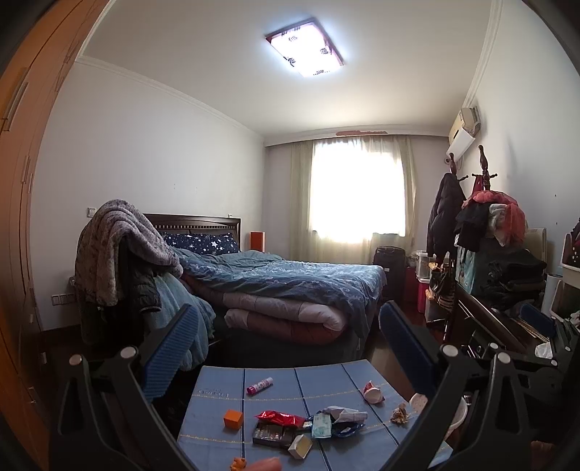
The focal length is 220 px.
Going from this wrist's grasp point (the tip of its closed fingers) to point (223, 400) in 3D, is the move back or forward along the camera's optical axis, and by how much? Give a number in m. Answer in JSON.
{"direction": "forward", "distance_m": 0.333}

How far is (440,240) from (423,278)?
3.166 ft

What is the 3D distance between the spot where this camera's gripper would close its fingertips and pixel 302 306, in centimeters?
75.1

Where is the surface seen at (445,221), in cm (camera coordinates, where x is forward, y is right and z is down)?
(143.9, 121.4, -14.7)

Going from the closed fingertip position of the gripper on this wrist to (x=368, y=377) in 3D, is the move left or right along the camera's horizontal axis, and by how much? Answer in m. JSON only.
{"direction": "right", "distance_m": 0.248}

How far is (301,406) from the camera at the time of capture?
46.6cm

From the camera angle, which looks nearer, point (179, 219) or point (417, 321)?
point (417, 321)

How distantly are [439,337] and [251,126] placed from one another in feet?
12.62

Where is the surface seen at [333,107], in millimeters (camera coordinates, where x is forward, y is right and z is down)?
(2567, 576, -1775)

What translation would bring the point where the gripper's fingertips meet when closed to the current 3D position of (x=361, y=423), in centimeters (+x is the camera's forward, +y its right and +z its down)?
(24.8, 16.9, 40.2)

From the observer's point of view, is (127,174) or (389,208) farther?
(389,208)

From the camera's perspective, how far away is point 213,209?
9.340 ft

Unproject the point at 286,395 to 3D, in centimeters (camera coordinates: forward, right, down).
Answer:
(51.4, -1.0, 43.0)

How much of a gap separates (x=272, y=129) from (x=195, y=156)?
1.54 meters

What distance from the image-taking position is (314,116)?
287.9 centimetres

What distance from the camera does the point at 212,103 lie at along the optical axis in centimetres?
245.6

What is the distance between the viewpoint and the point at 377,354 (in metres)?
1.51

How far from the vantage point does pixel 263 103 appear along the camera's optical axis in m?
2.54

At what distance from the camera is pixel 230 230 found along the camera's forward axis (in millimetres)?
3131

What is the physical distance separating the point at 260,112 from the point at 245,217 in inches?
64.39

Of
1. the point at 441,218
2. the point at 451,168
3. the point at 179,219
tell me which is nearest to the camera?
the point at 441,218

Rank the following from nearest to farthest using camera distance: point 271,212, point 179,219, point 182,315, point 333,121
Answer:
1. point 182,315
2. point 179,219
3. point 333,121
4. point 271,212

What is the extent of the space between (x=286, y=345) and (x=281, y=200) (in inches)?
122.02

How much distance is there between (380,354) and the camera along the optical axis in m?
1.51

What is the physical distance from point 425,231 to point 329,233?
1.48 m

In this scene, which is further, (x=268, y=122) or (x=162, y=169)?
(x=268, y=122)

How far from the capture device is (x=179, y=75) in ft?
5.52
